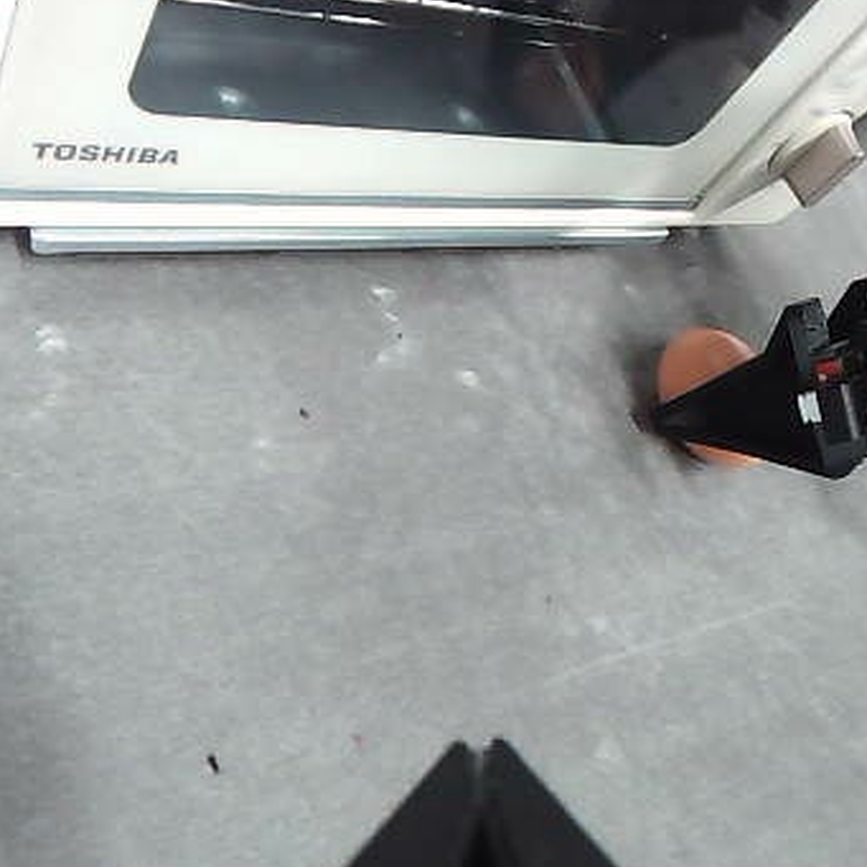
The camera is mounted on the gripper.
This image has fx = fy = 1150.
Q1. How far sideways must you move the gripper to be aligned with the cream TOSHIBA toaster oven? Use a full sentence.
A1. Lining my fingers up with the cream TOSHIBA toaster oven takes a sideways move of 8.6 cm to the left.

Q2. how far forward must the claw go to be level with the cream TOSHIBA toaster oven
Use a full sentence.
A2. Counting only the direction the gripper points, the cream TOSHIBA toaster oven is ahead of the jaw tips by 21.4 cm.

